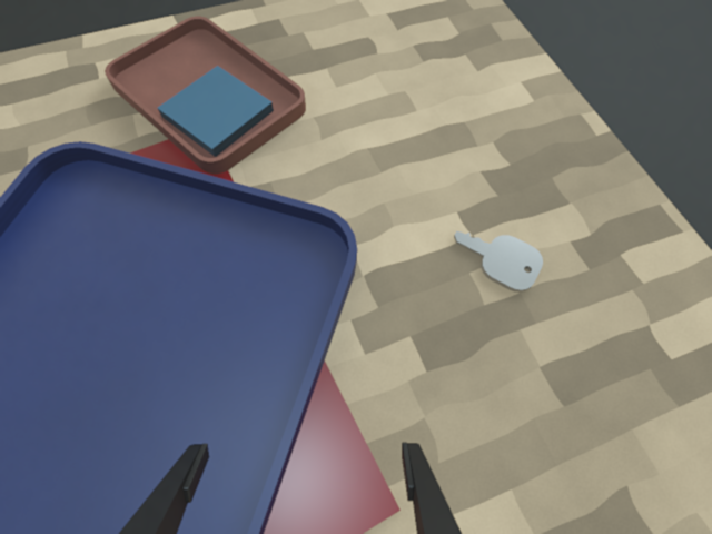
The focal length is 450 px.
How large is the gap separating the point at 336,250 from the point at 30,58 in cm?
24.5

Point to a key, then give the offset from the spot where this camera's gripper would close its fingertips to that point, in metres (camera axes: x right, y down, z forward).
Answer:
(505, 260), offset (0.093, -0.064, 0.077)

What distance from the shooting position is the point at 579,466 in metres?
0.188

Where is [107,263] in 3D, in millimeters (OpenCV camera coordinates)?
(-123, -2, 221)

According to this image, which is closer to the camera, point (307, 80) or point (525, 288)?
point (525, 288)

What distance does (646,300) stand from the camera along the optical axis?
0.731 feet

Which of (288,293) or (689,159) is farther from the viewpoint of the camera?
(689,159)

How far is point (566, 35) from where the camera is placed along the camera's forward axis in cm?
150.0

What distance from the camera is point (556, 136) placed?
0.884 feet

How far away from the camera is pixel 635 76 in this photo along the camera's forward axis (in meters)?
1.419

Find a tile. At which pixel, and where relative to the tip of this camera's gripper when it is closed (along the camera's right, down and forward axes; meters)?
[216, 110], offset (-0.063, -0.151, 0.108)

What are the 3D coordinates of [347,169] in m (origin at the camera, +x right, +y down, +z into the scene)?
(-0.005, -0.055, 0.255)

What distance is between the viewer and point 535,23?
152.3cm

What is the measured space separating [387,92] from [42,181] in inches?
8.01

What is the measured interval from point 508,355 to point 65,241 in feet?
0.739

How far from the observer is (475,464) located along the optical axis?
18.8cm

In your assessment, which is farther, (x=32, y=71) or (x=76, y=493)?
(x=32, y=71)

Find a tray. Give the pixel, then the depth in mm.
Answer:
(156,338), 205 mm

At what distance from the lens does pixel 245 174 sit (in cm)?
25.2

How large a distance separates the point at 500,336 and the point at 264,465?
0.394ft
